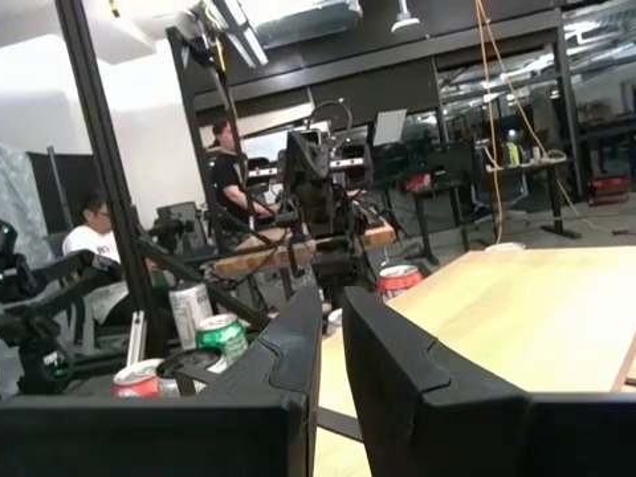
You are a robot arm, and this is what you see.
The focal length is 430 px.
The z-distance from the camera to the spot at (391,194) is 4.2 meters.
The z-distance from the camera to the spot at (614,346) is 0.2 meters.
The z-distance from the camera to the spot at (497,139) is 4.1 meters.
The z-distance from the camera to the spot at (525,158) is 4.2 meters.
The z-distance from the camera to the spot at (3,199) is 2.7 meters.
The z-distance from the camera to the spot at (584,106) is 4.2 meters.
